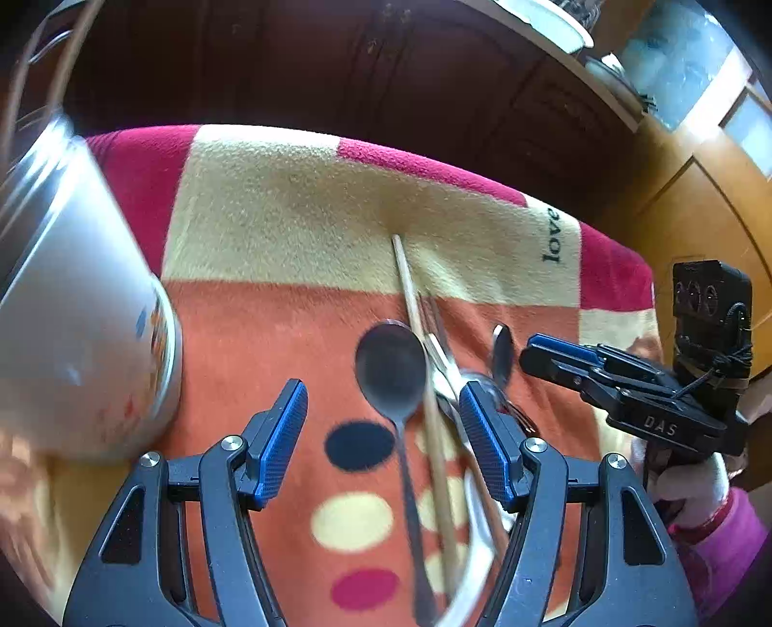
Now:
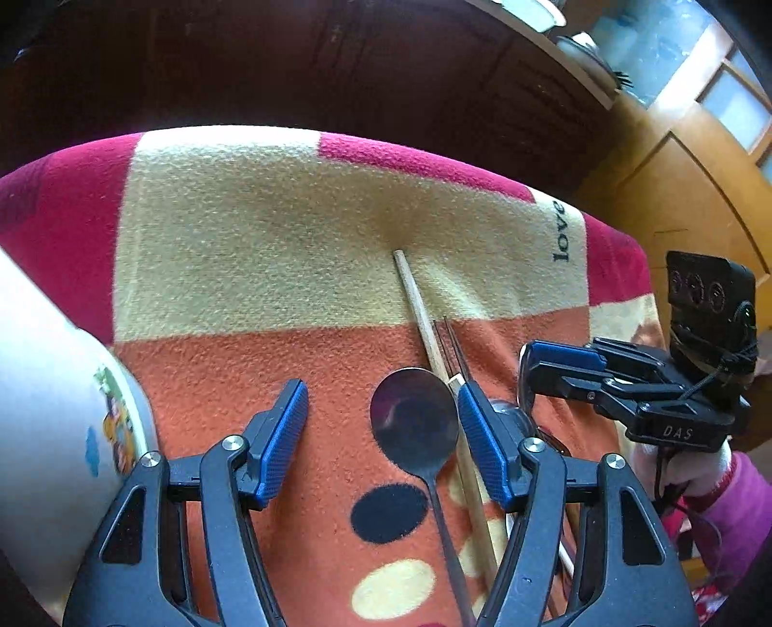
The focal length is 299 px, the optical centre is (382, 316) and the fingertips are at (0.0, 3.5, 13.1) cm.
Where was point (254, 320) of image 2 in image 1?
[274, 274]
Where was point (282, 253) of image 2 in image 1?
[302, 226]
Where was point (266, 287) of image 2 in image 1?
[286, 250]
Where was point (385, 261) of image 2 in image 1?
[384, 242]
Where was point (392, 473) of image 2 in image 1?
[367, 411]
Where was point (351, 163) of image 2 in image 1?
[362, 163]
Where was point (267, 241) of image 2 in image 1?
[291, 216]
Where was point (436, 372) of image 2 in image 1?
[414, 332]
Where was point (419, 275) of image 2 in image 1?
[411, 256]
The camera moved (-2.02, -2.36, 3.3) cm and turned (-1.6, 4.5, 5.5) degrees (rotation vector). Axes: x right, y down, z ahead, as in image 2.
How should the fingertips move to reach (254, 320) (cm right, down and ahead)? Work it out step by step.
Same point in image 1: (274, 274)
Lens distortion: small
Without the rotation = (274, 274) rotated by (1.6, -4.5, -5.5) degrees = (242, 276)
Parallax in y = 276 - 320 = -44 px
Pixels from centre = 276 - 316 = -40 px
Depth = (focal length * move down - pixels from centre * move ahead) / parallax = (299 * (-2.36) - (-40) * 3.3) / (-44) = (-705.64 - (-132)) / (-44) = -573.64 / (-44) = 13.0 cm
Right of the camera ≈ -6.0 cm
Down from the camera ≈ 0.2 cm
Offset = (right, down, depth) - fingertips = (-6.0, 0.2, 13.0) - (0.0, 3.5, 13.1) = (-6.0, -3.3, -0.1) cm
Would the fingertips close on that exact spot? no
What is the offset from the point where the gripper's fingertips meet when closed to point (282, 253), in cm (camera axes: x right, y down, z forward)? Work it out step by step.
Same point in image 1: (302, 226)
Lens distortion: too large to triangulate
Depth ≈ 12.9 cm
Right of the camera ≈ -4.6 cm
Down from the camera ≈ -2.9 cm
Offset = (right, down, depth) - fingertips = (-4.6, -2.9, 12.9) - (0.0, 3.5, 13.1) = (-4.6, -6.4, -0.2) cm
Would the fingertips close on that exact spot? no
